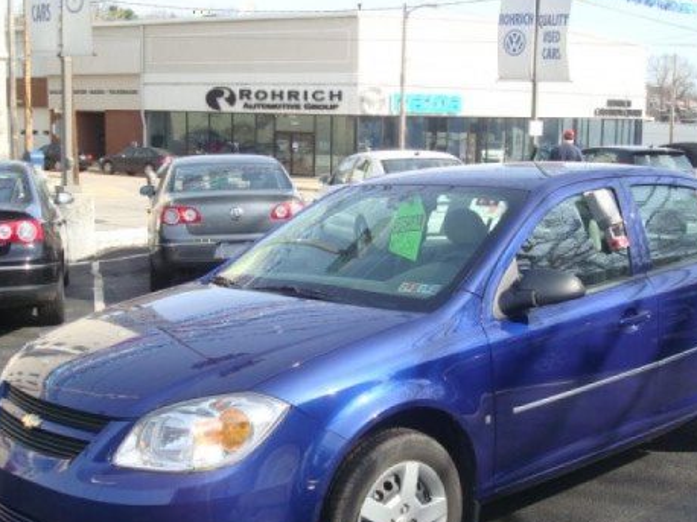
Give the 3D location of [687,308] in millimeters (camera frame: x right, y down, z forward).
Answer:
(1670, 232, 5176)

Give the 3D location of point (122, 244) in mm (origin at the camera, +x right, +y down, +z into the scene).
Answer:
(-3539, -259, 16712)

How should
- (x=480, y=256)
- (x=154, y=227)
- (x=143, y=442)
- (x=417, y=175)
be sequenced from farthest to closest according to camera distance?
(x=154, y=227)
(x=417, y=175)
(x=480, y=256)
(x=143, y=442)

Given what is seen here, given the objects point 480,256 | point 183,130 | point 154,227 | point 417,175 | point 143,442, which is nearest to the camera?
point 143,442

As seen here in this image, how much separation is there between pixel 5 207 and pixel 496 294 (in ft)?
19.2

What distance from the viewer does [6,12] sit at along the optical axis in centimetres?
3604

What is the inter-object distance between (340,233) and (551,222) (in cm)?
101

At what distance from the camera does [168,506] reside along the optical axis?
3413mm

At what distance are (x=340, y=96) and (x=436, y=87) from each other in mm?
4611

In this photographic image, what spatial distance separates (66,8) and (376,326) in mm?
16167

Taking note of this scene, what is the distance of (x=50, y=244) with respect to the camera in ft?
30.3

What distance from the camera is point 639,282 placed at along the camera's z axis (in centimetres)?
499

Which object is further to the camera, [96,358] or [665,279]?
[665,279]

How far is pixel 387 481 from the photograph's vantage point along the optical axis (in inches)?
151

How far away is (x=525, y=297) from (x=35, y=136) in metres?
61.4

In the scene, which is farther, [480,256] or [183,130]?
[183,130]

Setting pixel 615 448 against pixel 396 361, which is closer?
pixel 396 361

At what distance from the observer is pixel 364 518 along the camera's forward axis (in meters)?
3.75

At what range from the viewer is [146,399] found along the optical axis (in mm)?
3610

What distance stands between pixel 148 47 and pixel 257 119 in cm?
731

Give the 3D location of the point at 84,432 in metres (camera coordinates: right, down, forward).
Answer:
(-0.91, 0.59, 3.66)

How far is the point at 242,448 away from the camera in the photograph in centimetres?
352

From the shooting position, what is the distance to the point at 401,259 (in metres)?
4.67
